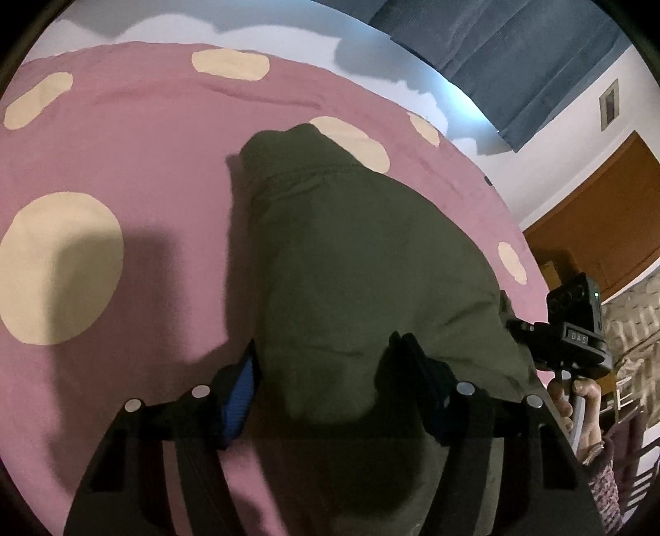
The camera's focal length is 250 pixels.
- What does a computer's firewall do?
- Filters network traffic
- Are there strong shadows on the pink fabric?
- Yes, dark shadows fall across the pink fabric, mostly on the left and near the gripper.
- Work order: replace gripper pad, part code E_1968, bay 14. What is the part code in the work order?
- The part code is E_1968.
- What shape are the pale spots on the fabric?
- The pale spots are round or oval.
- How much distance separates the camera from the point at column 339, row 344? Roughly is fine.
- roughly 9 cm
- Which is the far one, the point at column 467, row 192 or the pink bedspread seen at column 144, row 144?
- the point at column 467, row 192
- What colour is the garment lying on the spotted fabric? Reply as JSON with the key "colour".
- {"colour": "dark green"}
